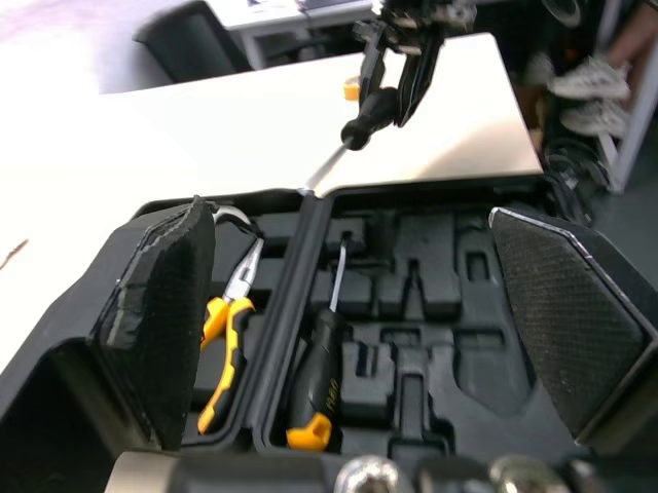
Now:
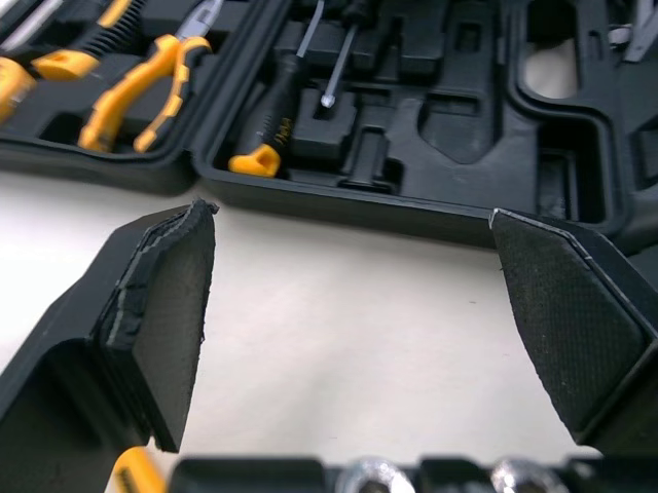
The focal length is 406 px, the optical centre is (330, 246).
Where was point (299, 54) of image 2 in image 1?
[333, 307]
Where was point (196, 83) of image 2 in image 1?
[246, 348]
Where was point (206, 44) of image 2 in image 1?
[250, 305]
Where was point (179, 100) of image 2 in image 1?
[232, 369]
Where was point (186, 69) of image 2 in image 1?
[235, 334]
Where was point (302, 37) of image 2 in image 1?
[333, 287]
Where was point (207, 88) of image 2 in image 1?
[257, 352]
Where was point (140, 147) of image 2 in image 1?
[202, 427]
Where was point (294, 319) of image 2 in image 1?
out of view
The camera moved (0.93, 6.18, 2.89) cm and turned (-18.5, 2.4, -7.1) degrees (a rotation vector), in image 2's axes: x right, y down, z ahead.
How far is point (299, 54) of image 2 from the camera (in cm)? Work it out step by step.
Same point in image 1: (333, 307)
Lens distortion: small
Corrected for the turn = (333, 307) rotated by (18.5, -2.4, 7.1) degrees = (316, 174)
Parallax in y = 174 - 54 = 120 px
Pixels from centre = 174 - 246 = -72 px
Depth = (focal length × move down - pixels from centre × move ahead) / parallax = (406 × 6.18 - (-72) × 2.89) / 120 = (2509.08 - (-208.08)) / 120 = 2717.16 / 120 = 22.6 cm
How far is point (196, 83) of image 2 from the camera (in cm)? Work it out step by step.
Same point in image 1: (246, 348)
Lens distortion: small
Corrected for the turn = (246, 348) rotated by (18.5, -2.4, 7.1) degrees = (226, 203)
Parallax in y = 203 - 83 = 120 px
Pixels from centre = 203 - 246 = -43 px
Depth = (focal length × move down - pixels from centre × move ahead) / parallax = (406 × 6.18 - (-43) × 2.89) / 120 = (2509.08 - (-124.27)) / 120 = 2633.35 / 120 = 21.9 cm
